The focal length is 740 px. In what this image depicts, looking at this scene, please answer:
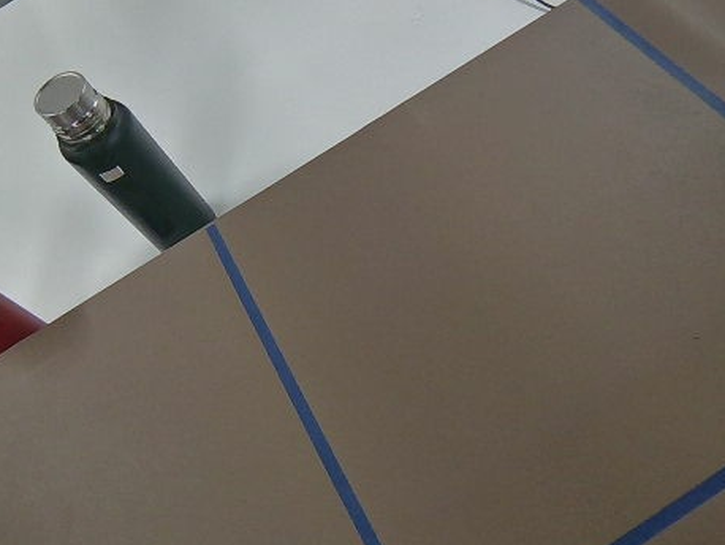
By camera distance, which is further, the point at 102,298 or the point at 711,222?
the point at 102,298

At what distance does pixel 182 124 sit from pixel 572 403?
59.3 centimetres

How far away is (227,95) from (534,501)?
2.022ft

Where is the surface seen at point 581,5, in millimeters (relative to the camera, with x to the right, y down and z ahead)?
(200, -244, 665)

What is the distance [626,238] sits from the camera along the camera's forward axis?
54.6cm

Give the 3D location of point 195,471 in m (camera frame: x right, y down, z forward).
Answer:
(-0.124, 0.148, 0.554)

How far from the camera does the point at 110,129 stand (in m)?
0.63

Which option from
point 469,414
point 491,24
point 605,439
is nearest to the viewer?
point 605,439

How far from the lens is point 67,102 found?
606 millimetres

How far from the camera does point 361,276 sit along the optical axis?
0.59 meters

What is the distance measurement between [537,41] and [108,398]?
48.3cm

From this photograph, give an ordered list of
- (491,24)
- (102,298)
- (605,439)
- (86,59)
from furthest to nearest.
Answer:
(86,59) → (491,24) → (102,298) → (605,439)

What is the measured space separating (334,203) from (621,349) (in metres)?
0.27

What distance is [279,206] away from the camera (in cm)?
65.2

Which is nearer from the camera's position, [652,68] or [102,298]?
[652,68]

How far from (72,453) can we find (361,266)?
0.27 metres

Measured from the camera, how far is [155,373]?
1.984 ft

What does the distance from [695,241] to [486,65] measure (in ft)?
0.81

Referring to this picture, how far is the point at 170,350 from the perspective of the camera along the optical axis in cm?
61.1

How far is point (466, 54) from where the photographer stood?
81.8 cm

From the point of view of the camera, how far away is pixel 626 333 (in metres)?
0.51

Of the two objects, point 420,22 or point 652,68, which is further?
point 420,22

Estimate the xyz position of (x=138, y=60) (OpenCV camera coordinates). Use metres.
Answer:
(-0.295, -0.279, 0.970)
